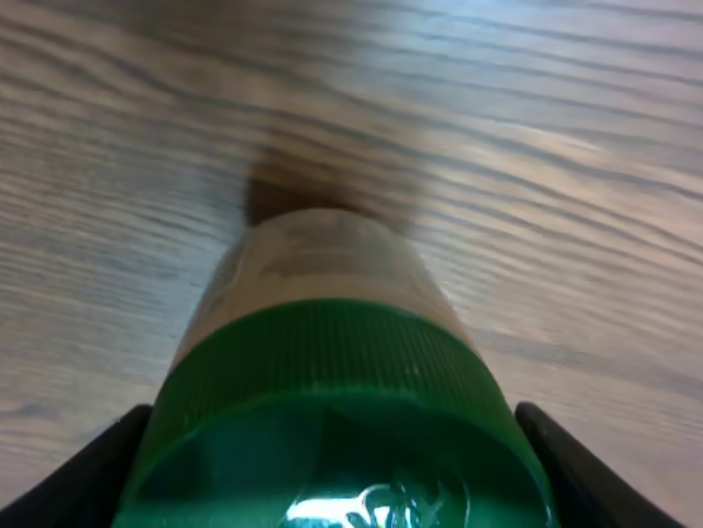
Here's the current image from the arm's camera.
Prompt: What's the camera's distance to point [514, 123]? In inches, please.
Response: About 5.6 inches

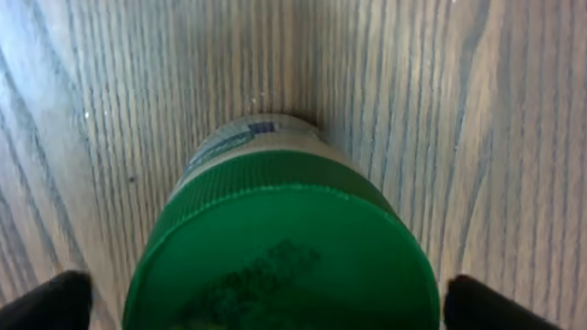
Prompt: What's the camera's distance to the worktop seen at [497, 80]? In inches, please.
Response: About 6.3 inches

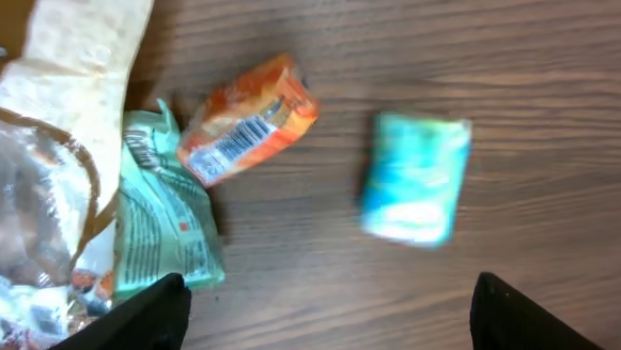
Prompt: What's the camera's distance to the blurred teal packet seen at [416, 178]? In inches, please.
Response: About 8.3 inches

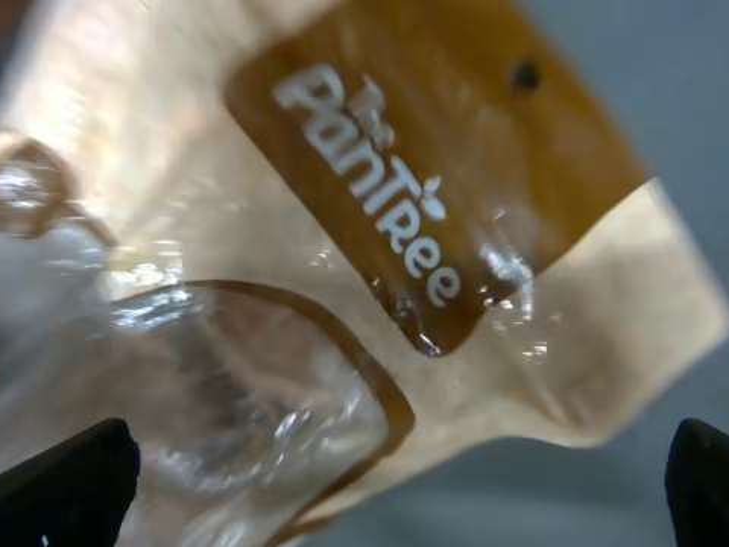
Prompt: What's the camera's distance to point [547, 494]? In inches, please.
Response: About 5.4 inches

